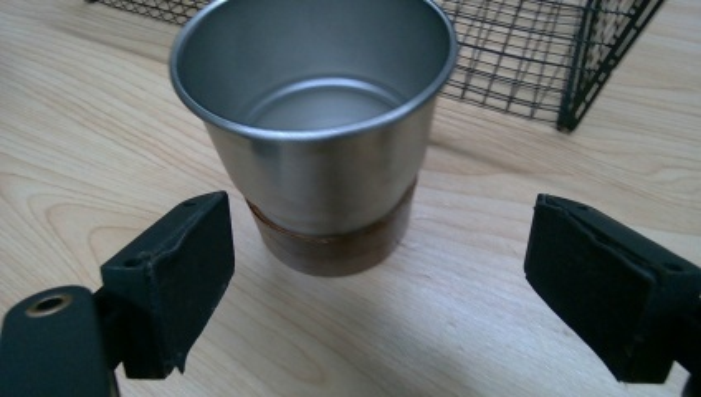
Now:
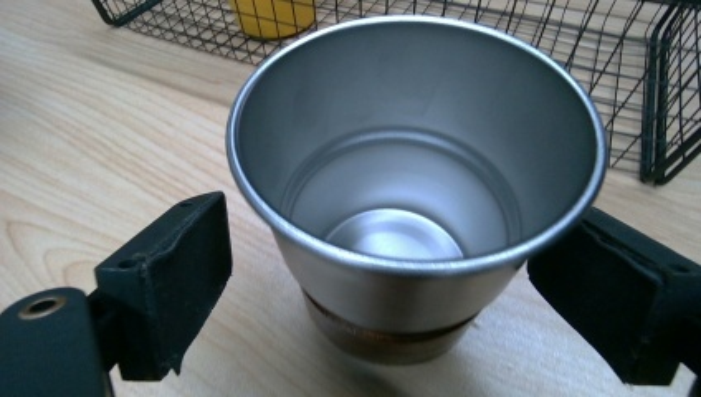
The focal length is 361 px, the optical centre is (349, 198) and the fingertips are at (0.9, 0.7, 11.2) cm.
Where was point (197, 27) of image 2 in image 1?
[168, 2]
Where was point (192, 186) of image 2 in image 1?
[163, 140]
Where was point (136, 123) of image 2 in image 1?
[111, 88]
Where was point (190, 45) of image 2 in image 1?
[162, 18]
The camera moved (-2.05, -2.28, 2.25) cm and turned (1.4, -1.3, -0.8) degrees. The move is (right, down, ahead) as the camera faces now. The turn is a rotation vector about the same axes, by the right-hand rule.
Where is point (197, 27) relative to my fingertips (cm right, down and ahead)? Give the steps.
Match in image 1: (168, 2)
Lens distortion: small, but the point shifts too little to triangulate reliably
Depth ≈ 26.9 cm
Right of the camera ≈ -11.5 cm
Down from the camera ≈ -12.9 cm
From the fingertips = (right, down, depth) - fingertips = (-11.5, -12.9, 26.9) - (0.9, 0.7, 11.2) = (-12.4, -13.6, 15.7) cm
Is that point where the fingertips would close? no
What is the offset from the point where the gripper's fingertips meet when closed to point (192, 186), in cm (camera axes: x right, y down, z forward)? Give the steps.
Match in image 1: (163, 140)
Lens distortion: small
Corrected for the turn = (163, 140) rotated by (-1.4, 1.3, 0.8) degrees = (175, 147)
Parallax in y = 147 - 186 = -39 px
Pixels from centre = 147 - 198 = -51 px
Depth = (focal length · move down - pixels from centre · move ahead) / parallax = (361 · (-2.28) - (-51) · 2.25) / (-39) = (-823.08 - (-114.75)) / (-39) = -708.33 / (-39) = 18.2 cm
Right of the camera = (x - centre x) · depth / focal length = (192 - 349) · 18.2 / 361 = -7.9 cm
Down from the camera = (y - centre y) · depth / focal length = (186 - 198) · 18.2 / 361 = -0.6 cm
From the fingertips = (right, down, depth) - fingertips = (-7.9, -0.6, 18.2) - (0.9, 0.7, 11.2) = (-8.8, -1.3, 7.0) cm
Is that point where the fingertips would close? no
